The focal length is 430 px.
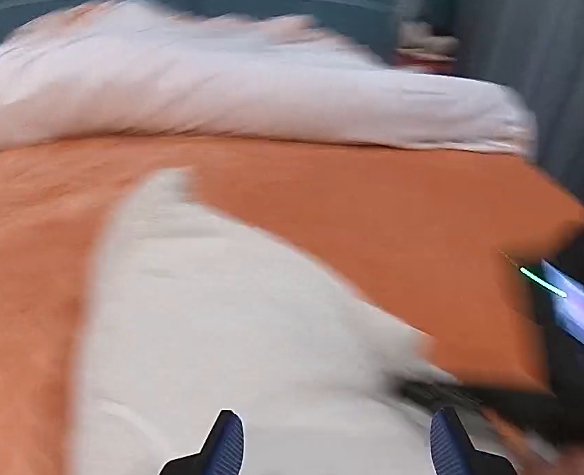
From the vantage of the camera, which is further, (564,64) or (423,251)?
(564,64)

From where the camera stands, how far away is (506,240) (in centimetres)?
69.4

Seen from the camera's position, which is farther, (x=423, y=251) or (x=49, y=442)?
(x=423, y=251)

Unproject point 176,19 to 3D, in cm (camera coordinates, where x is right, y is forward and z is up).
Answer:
(-40.2, 129.2, 75.3)

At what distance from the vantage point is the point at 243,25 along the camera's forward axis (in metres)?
1.36

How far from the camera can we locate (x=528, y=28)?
1.47 meters

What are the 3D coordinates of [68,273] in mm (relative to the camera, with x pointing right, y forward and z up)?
(-276, 477, -34)

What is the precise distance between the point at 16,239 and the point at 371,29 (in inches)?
65.92

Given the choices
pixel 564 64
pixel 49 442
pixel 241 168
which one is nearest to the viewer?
pixel 49 442

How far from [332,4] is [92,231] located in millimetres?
1515

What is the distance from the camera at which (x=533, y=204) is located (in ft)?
2.90

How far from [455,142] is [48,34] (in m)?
1.35

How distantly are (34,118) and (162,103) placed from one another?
0.29 m

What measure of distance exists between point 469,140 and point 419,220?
542 mm

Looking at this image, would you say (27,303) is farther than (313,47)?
No

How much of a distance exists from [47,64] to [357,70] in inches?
27.66

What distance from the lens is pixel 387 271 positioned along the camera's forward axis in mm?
558

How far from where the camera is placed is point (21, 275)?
0.46m

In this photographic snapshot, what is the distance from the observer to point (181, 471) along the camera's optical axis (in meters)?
0.09

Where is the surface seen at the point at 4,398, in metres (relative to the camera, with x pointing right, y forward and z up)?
(-0.278, 0.317, -0.134)

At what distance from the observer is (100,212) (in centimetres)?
59.9

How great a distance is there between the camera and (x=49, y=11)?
127.2 centimetres

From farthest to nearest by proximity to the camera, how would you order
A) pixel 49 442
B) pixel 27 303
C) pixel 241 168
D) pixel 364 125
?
1. pixel 364 125
2. pixel 241 168
3. pixel 27 303
4. pixel 49 442
